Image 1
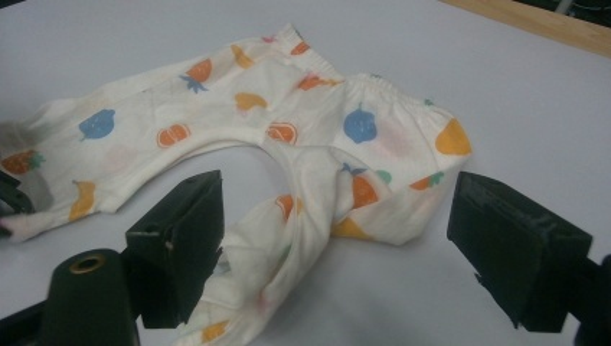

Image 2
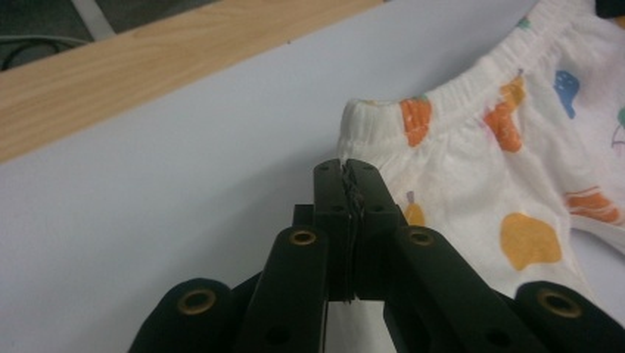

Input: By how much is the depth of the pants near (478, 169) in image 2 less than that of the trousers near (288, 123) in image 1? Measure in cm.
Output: 11.2 cm.
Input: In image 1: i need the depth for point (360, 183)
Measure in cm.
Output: 18.1 cm.
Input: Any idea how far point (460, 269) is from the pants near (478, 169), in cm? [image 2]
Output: 8.7 cm.
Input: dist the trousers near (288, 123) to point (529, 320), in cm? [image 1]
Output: 20.3 cm.
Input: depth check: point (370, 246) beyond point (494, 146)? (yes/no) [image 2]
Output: No.
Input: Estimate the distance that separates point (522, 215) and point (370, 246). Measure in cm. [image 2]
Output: 10.9 cm.
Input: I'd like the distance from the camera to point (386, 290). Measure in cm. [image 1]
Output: 17.4 cm.
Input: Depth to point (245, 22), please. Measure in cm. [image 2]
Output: 26.8 cm.
